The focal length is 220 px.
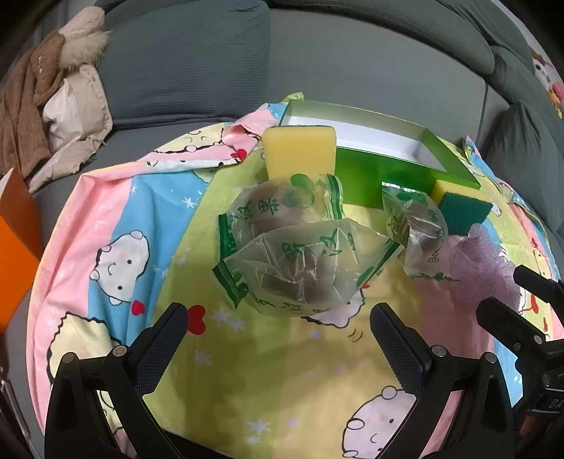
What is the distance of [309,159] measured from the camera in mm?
181

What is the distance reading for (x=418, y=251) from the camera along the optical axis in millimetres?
165

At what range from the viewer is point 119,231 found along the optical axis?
0.192m

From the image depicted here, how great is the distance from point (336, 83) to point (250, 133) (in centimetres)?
32.5

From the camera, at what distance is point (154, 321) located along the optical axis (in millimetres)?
156

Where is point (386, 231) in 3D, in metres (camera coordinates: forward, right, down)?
(0.208, 0.112, -0.010)

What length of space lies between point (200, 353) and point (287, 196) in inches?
5.52

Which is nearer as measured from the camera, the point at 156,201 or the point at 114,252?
the point at 114,252

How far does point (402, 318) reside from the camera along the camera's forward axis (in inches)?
6.29

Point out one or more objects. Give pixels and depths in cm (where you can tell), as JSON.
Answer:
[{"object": "green-faced sponge", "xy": [462, 210], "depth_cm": 18.6}, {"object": "yellow sponge", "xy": [300, 152], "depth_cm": 17.7}, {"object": "purple mesh puff", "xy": [483, 265]}]

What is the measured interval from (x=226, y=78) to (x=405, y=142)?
37.3 centimetres

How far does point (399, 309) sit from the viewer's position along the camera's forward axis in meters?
0.165

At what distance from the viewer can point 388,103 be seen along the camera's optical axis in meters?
0.461

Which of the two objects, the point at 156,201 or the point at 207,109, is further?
the point at 207,109

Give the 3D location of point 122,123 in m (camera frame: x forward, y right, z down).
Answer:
(0.369, -0.387, -0.291)

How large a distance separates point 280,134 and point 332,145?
4.6 centimetres

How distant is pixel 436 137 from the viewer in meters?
0.276

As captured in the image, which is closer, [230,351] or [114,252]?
[230,351]
